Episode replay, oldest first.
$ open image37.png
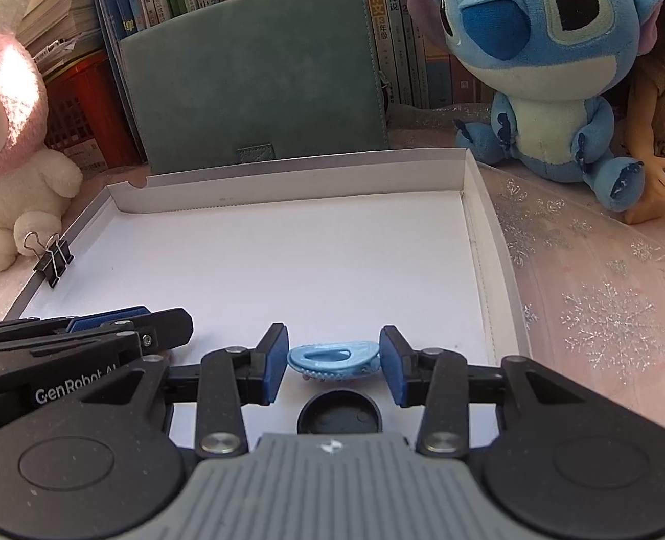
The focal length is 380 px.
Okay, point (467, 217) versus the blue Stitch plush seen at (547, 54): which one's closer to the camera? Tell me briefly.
Pretty sure it's the blue Stitch plush seen at (547, 54).
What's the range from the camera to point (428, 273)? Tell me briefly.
20.4 cm or so.
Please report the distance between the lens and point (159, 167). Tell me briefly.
Looks like 31.0 cm.
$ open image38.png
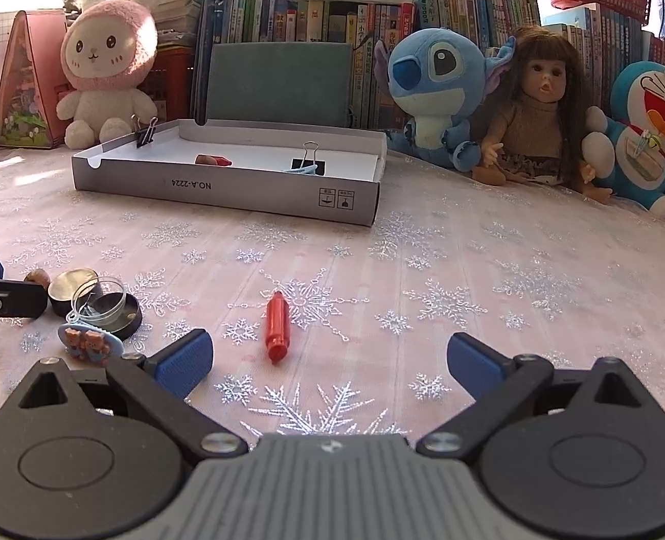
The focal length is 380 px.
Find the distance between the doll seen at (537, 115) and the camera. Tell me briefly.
It's about 42.8 cm away.
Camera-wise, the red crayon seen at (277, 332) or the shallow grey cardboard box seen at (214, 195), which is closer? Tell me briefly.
It looks like the red crayon is nearer.
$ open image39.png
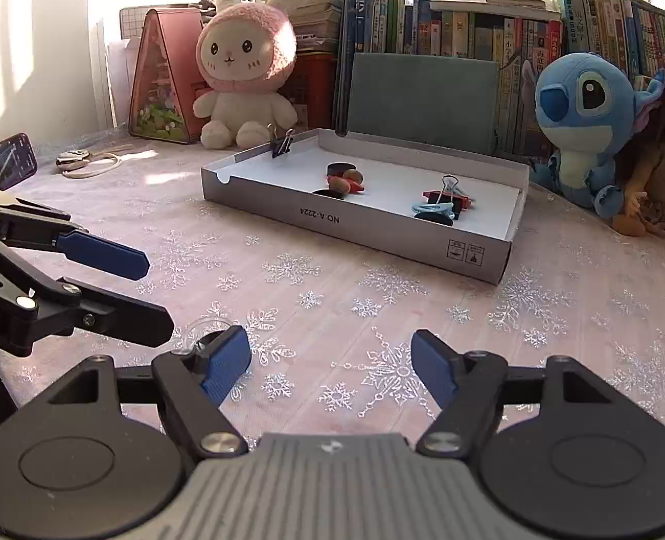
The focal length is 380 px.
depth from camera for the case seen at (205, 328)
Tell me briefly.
About 22.3 cm from the camera.
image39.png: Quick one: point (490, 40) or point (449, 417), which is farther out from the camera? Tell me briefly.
The farther one is point (490, 40).
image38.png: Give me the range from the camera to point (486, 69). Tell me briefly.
Looks like 39.8 cm.
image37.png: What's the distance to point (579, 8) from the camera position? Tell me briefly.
Around 13.4 cm.
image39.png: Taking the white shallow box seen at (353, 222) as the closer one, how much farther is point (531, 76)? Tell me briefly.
12.6 cm behind.
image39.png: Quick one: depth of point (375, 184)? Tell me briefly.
Maybe 41.6 cm.
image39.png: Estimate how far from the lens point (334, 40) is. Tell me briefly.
It's 54.2 cm away.
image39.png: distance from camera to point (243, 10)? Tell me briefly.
45.1 cm from the camera.
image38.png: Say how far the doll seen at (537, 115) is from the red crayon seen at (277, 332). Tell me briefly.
Close to 46.0 cm.
